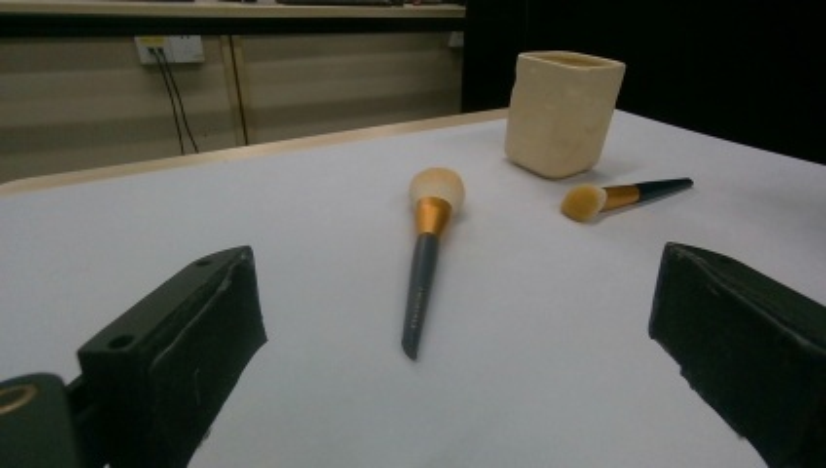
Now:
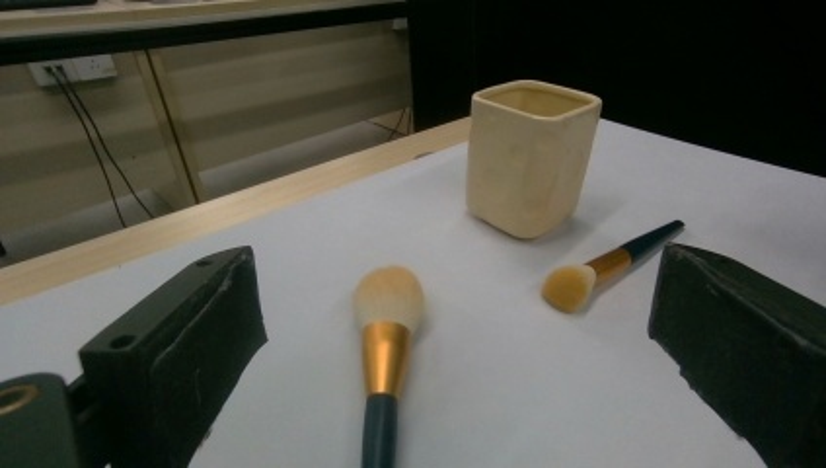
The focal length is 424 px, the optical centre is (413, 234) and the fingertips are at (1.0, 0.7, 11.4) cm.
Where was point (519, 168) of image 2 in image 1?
[551, 111]
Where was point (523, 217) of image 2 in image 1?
[552, 156]
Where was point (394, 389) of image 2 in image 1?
[438, 234]
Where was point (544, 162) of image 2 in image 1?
[573, 106]
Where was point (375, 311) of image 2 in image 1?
[428, 189]
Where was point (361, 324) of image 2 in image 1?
[415, 199]
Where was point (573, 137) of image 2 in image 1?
[598, 88]
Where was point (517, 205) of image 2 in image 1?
[547, 145]
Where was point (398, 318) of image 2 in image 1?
[445, 197]
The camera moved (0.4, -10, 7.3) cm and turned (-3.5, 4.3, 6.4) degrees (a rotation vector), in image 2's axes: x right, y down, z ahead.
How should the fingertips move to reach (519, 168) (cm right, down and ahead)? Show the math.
Same point in image 1: (551, 111)
Lens distortion: small
Without the rotation = (551, 111) rotated by (3.5, -4.3, -6.4) degrees = (503, 72)
Shift in y = 72 − 168 = -96 px
Pixels from centre = 72 − 234 = -162 px
Depth = (focal length × move down − pixels from centre × move ahead) / shift = (424 × (-10) − (-162) × 7.3) / (-96) = (-4240 − (-1182.6)) / (-96) = -3057.4 / (-96) = 31.8 cm
Right of the camera = (x − centre x) × depth / focal length = (519 − 413) × 31.8 / 424 = 8.0 cm
Down from the camera = (y − centre y) × depth / focal length = (168 − 234) × 31.8 / 424 = -5.0 cm
From the fingertips = (right, down, depth) − fingertips = (8.0, -5.0, 31.8) − (1.0, 0.7, 11.4) = (7.0, -5.7, 20.4) cm
Is that point where the fingertips would close? no
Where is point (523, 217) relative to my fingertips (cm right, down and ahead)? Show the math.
Same point in image 1: (552, 156)
Lens distortion: small
Without the rotation = (552, 156) rotated by (3.5, -4.3, -6.4) degrees = (508, 118)
Shift in y = 118 − 217 = -99 px
Pixels from centre = 118 − 234 = -116 px
Depth = (focal length × move down − pixels from centre × move ahead) / shift = (424 × (-10) − (-116) × 7.3) / (-99) = (-4240 − (-846.8)) / (-99) = -3393.2 / (-99) = 34.3 cm
Right of the camera = (x − centre x) × depth / focal length = (523 − 413) × 34.3 / 424 = 8.9 cm
Down from the camera = (y − centre y) × depth / focal length = (217 − 234) × 34.3 / 424 = -1.4 cm
From the fingertips = (right, down, depth) − fingertips = (8.9, -1.4, 34.3) − (1.0, 0.7, 11.4) = (7.9, -2.1, 22.9) cm
Is that point where the fingertips would close? no
